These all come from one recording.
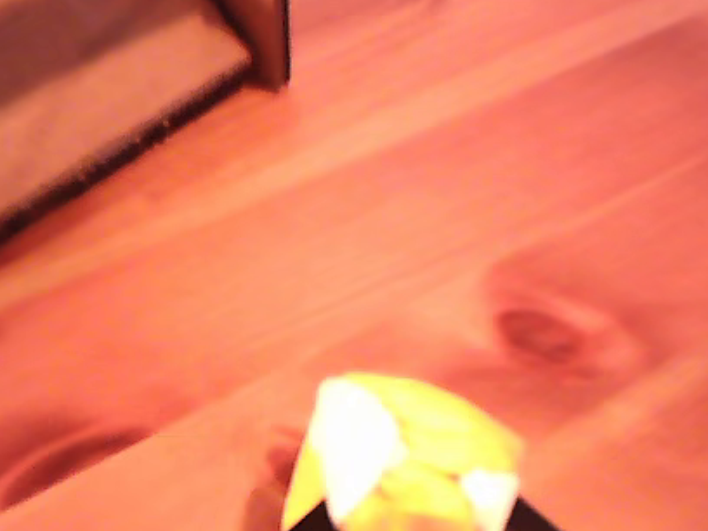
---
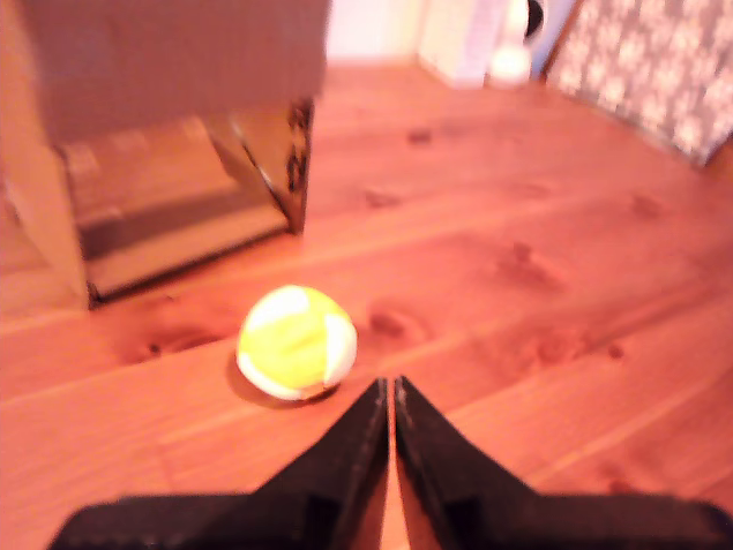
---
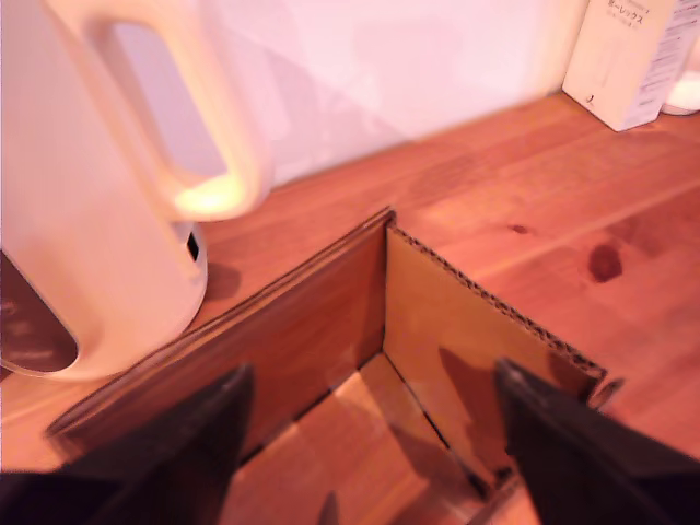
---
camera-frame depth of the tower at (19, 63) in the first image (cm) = 20.1
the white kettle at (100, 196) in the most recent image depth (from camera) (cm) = 26.8
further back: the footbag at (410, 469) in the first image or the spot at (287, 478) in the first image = spot at (287, 478) in the first image
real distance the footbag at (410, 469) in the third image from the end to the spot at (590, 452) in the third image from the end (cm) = 8.8
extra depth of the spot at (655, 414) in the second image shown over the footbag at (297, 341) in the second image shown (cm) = 5.1
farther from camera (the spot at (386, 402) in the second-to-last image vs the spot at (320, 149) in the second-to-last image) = spot at (320, 149) in the second-to-last image
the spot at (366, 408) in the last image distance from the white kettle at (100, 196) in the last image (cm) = 20.0
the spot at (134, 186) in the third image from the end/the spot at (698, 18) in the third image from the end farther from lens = spot at (698, 18) in the third image from the end
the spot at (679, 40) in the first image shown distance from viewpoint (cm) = 25.8
